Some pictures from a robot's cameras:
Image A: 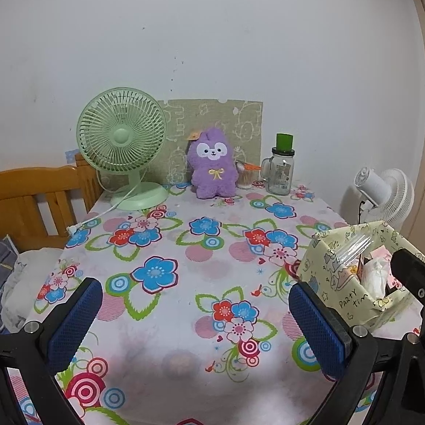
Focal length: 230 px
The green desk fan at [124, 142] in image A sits 47cm from the camera.
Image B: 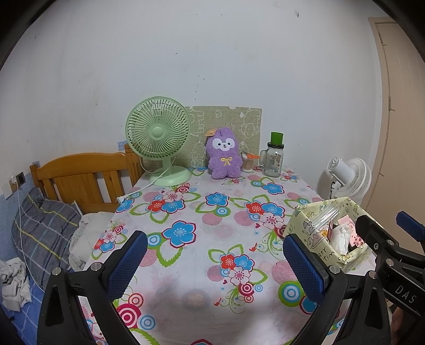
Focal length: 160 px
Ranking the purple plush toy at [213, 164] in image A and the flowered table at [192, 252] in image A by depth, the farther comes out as the purple plush toy.
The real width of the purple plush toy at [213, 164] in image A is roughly 13cm.
